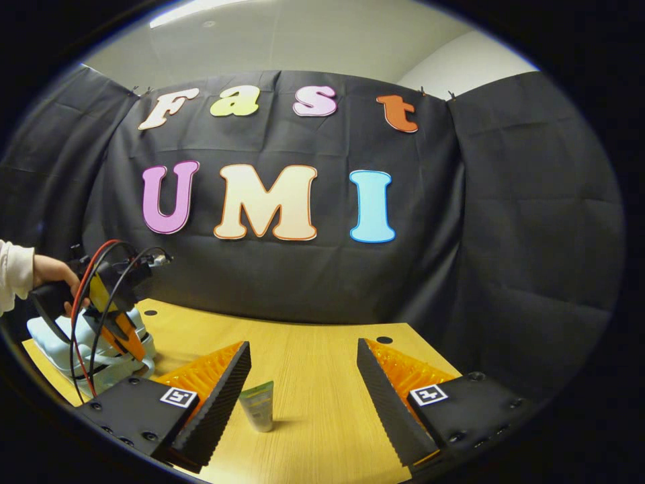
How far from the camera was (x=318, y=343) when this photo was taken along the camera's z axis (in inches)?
24.79

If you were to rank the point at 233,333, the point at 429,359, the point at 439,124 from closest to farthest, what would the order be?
the point at 429,359 → the point at 233,333 → the point at 439,124

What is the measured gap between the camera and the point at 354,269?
773 millimetres

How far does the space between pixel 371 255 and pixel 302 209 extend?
30.9 cm

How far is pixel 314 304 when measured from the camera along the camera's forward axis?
2.494 feet

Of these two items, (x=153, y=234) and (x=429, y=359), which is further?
(x=153, y=234)

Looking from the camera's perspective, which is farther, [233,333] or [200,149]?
[200,149]

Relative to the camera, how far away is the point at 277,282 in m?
0.734

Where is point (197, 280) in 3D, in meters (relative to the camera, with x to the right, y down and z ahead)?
(-0.461, 0.161, 0.700)

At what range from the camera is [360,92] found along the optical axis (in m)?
0.823

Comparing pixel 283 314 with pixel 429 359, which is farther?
pixel 283 314

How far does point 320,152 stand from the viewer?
0.782m

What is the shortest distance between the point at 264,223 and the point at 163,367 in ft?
1.971

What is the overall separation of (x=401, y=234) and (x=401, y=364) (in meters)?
0.750

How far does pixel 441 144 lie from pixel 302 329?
3.696 feet

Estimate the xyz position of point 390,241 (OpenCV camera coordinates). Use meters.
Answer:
(0.258, -0.003, 0.794)

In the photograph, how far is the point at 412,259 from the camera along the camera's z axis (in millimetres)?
816

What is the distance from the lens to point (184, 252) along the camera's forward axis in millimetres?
679

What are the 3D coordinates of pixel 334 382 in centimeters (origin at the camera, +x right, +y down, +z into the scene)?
(3.6, 38.9, 42.7)

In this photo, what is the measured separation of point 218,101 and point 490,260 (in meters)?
1.455

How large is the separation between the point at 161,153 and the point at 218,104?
0.369m

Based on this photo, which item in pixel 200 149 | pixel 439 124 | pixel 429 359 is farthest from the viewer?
pixel 439 124

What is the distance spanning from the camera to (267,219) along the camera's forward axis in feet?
2.374
